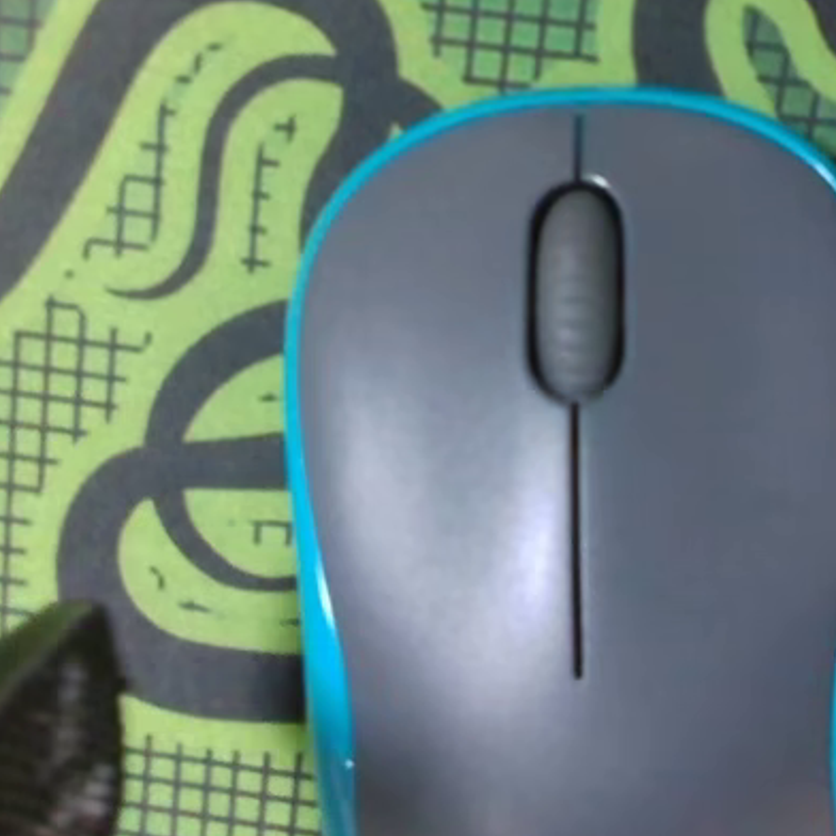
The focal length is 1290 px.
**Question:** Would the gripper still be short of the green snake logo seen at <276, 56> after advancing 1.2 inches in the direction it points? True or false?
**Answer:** true

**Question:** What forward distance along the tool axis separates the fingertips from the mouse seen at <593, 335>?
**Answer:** 0.8 centimeters

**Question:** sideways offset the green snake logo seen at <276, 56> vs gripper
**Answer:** left 3.0 centimeters

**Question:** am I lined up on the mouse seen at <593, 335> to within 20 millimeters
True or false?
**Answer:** false

